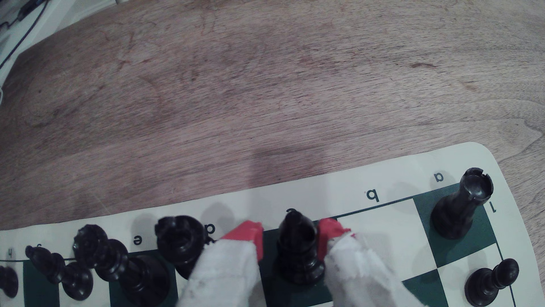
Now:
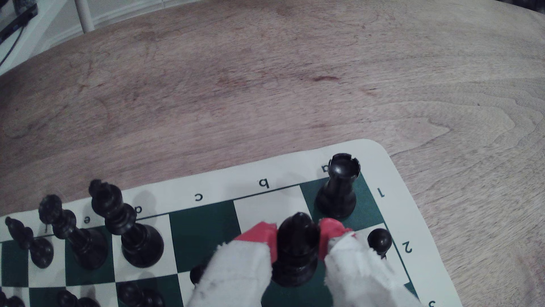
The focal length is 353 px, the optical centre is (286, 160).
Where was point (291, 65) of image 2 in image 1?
[382, 46]
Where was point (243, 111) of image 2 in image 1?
[337, 99]
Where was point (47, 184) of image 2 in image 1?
[80, 188]
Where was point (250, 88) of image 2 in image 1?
[341, 71]
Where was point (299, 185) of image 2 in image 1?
[412, 198]
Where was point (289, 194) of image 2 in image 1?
[402, 210]
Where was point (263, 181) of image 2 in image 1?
[371, 192]
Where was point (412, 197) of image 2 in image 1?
[519, 211]
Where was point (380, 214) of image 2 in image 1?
[493, 233]
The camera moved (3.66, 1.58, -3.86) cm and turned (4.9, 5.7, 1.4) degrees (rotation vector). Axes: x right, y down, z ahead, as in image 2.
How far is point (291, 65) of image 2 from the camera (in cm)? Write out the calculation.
Same point in image 1: (382, 46)
Lens distortion: too large to triangulate
Depth by eye ~ 26.6 cm
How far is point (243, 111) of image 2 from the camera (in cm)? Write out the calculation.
Same point in image 1: (337, 99)
Lens distortion: small
Without the rotation = (337, 99) rotated by (-4.9, -5.7, -1.4) degrees = (300, 129)
Disparity in x = 300 - 243 = 57 px
Pixels from centre = 300 - 286 = 14 px
Depth = (focal length * move right - pixels from centre * move ahead) / disparity = (353 * 3.66 - 14 * (-3.86)) / 57 = (1291.98 - (-54.04)) / 57 = 1346.02 / 57 = 23.6 cm
